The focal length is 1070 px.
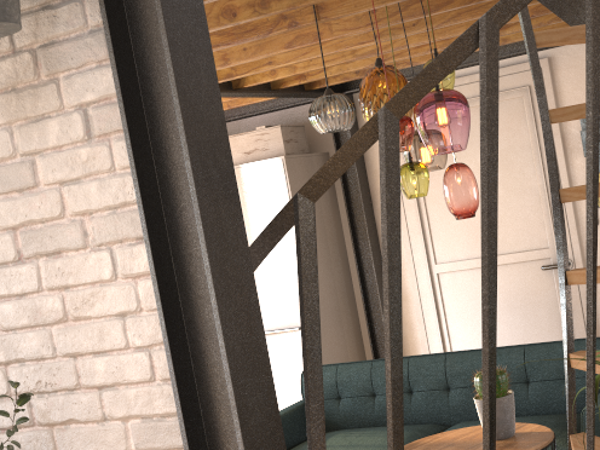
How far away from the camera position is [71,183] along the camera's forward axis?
225 centimetres

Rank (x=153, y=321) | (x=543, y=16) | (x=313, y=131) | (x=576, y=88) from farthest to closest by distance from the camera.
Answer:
(x=313, y=131), (x=576, y=88), (x=543, y=16), (x=153, y=321)

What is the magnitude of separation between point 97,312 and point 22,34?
589mm

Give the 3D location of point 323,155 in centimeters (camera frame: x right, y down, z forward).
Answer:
(16, -47, 731)

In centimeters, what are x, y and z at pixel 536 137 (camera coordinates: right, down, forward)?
(147, -55, 655)

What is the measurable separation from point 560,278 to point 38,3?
1.56 meters

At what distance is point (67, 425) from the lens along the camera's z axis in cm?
233

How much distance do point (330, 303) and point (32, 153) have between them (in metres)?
4.92

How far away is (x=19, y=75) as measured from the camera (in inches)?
90.3

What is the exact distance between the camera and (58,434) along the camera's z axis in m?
2.35

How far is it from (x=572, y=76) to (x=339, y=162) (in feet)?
15.3

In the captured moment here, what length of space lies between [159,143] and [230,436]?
572mm

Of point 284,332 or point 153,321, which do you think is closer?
point 153,321

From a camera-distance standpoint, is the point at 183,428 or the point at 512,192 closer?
the point at 183,428

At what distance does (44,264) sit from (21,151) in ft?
0.78

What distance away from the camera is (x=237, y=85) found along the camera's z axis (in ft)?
20.2

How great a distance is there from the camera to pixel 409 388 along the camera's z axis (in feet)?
18.4

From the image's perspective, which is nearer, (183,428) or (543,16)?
(183,428)

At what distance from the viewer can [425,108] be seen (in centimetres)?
415

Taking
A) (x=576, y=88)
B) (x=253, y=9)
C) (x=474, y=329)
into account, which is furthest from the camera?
(x=474, y=329)

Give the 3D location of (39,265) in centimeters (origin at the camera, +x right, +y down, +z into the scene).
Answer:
(-54, 9, 233)

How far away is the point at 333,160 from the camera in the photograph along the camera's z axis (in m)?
2.12

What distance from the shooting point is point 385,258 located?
2.08 meters
